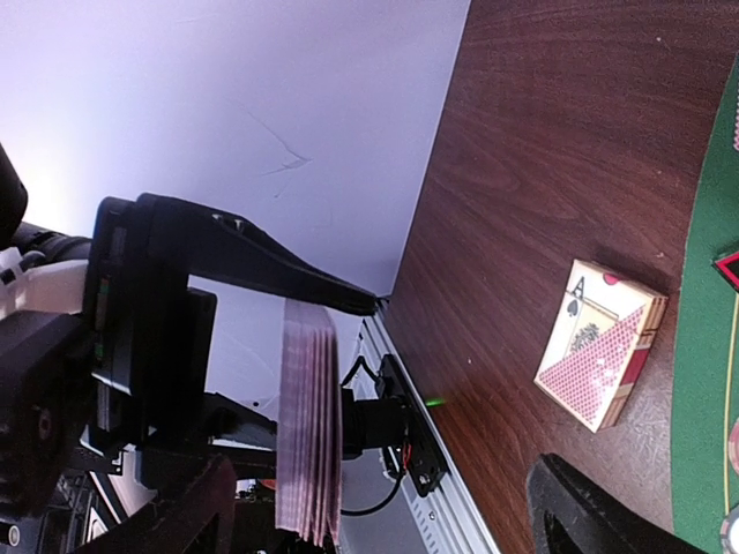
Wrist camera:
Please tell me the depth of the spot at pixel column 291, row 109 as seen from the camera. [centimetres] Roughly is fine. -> 45 centimetres
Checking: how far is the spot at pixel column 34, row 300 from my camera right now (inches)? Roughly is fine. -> 3 inches
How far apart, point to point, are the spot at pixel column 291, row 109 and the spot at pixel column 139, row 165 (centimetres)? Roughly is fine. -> 21 centimetres
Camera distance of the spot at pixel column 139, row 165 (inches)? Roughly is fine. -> 17 inches
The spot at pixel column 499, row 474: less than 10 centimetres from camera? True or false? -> False
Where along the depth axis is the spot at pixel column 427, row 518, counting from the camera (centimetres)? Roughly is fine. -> 40 centimetres
